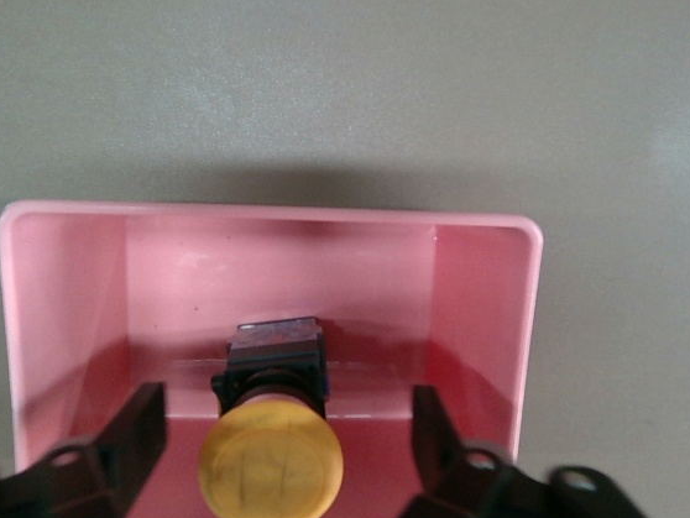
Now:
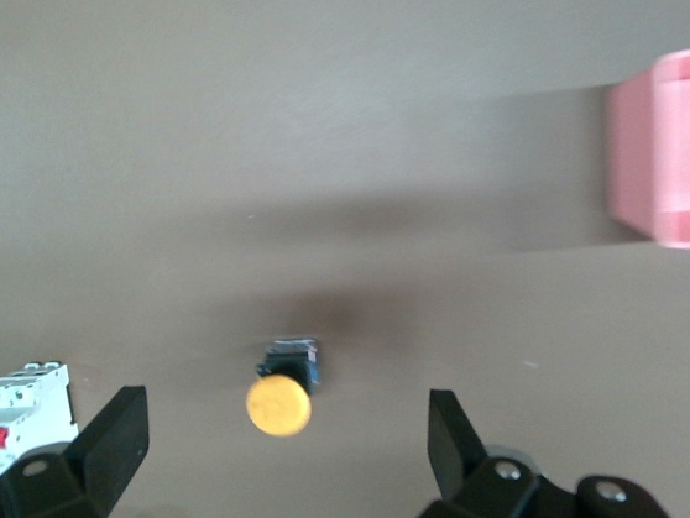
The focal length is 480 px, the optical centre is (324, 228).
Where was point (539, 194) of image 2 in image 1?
[3, 372]
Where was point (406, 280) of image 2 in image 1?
out of view
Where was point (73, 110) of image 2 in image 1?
out of view
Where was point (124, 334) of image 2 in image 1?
out of view
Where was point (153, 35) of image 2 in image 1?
out of view
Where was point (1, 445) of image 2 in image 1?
out of view
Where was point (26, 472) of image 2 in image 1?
on the gripper
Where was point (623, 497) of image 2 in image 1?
on the gripper
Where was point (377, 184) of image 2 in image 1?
out of view
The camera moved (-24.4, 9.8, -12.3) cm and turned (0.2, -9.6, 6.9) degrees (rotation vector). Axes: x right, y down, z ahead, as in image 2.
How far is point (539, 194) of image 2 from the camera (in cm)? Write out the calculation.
Same point in image 1: (3, 372)
Lens distortion: small
Without the rotation = (3, 372) rotated by (-0.2, 9.6, -6.9) degrees = (125, 391)
Parallax in x = 125 - 539 = -414 px
Pixels from centre = 125 - 324 = -199 px
Depth = (focal length × move right - pixels from centre × move ahead) / parallax = (480 × (-24.4) - (-199) × (-12.3)) / (-414) = (-11712 - 2447.7) / (-414) = -14159.7 / (-414) = 34.2 cm
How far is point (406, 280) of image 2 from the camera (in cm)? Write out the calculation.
Same point in image 1: out of view, so can't triangulate
Depth ≈ 35.6 cm
